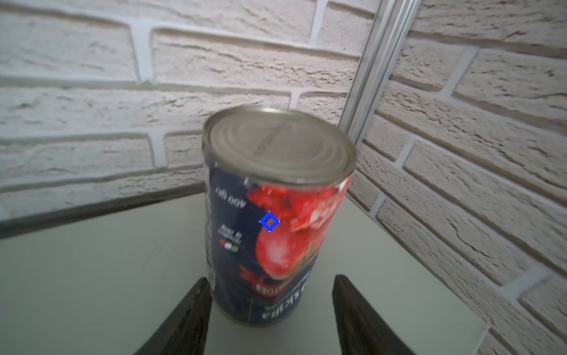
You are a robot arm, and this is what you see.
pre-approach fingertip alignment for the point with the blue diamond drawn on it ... 0 millimetres right and 38 millimetres up
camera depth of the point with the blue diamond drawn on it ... 75 millimetres
